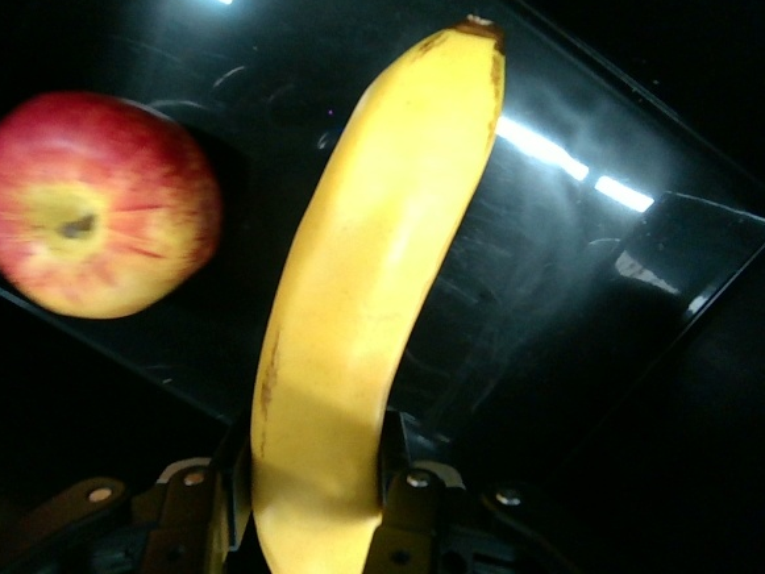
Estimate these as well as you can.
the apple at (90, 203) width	7.2 cm
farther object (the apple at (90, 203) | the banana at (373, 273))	the apple
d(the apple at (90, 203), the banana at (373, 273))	8.7 cm
